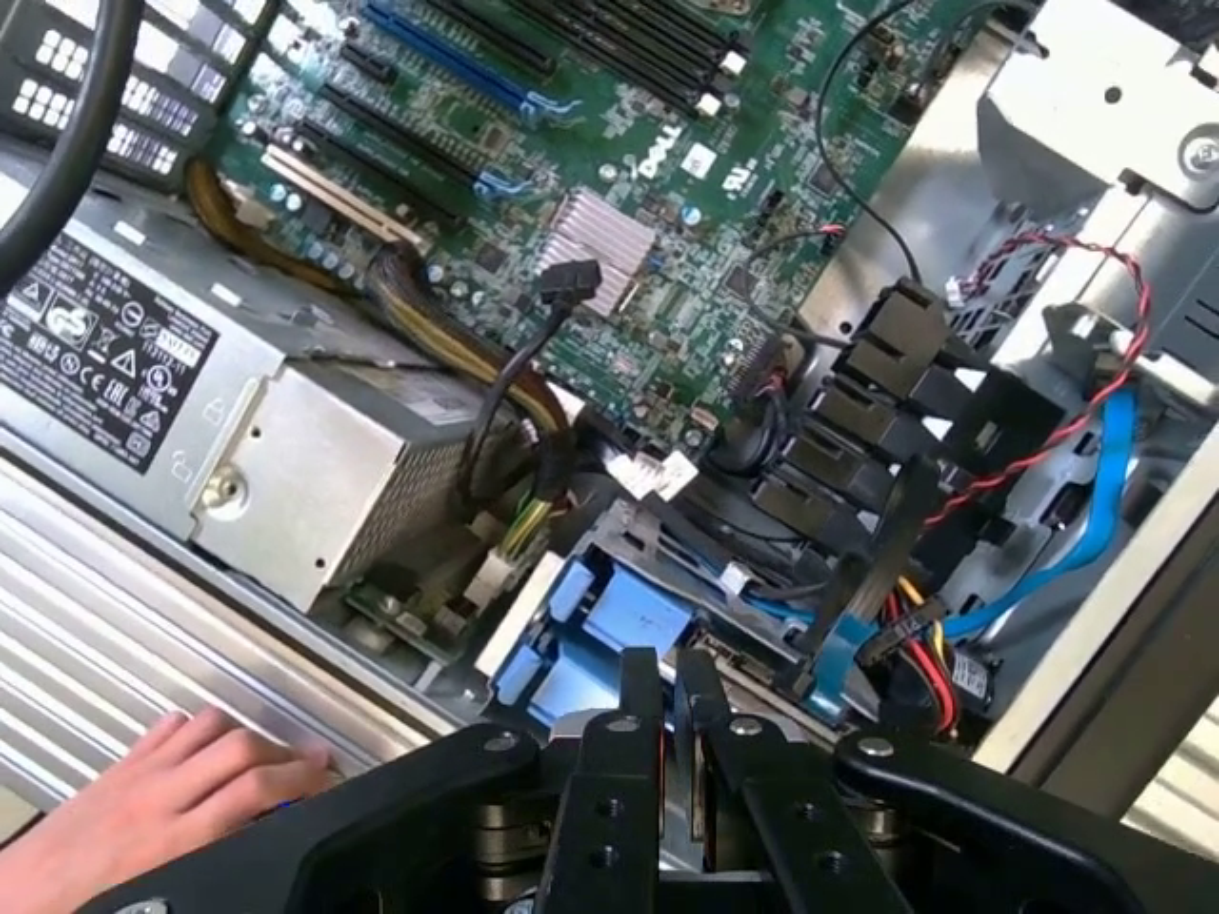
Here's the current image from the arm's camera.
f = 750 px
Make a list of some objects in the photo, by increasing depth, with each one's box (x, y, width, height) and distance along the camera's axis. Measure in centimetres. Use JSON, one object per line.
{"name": "blue flat cable", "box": [808, 615, 68, 109], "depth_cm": 17.7}
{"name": "black cable connector", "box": [857, 598, 92, 68], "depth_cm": 18.2}
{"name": "blue flat cable", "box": [945, 388, 192, 250], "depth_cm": 21.1}
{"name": "metal power supply", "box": [0, 194, 480, 417], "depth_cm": 22.1}
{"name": "black plastic bracket", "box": [834, 280, 143, 139], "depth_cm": 27.2}
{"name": "black plastic bracket", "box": [809, 377, 130, 86], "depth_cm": 27.4}
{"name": "black plastic bracket", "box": [779, 427, 114, 87], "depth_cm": 27.8}
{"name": "black plastic bracket", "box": [752, 478, 117, 76], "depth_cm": 28.0}
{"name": "black cable connector", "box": [539, 259, 63, 48], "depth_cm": 29.8}
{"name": "blue flat cable", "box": [362, 4, 217, 120], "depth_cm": 33.5}
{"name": "silver heat sink", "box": [537, 189, 118, 129], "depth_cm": 34.5}
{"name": "green motherboard", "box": [210, 0, 763, 453], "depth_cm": 35.2}

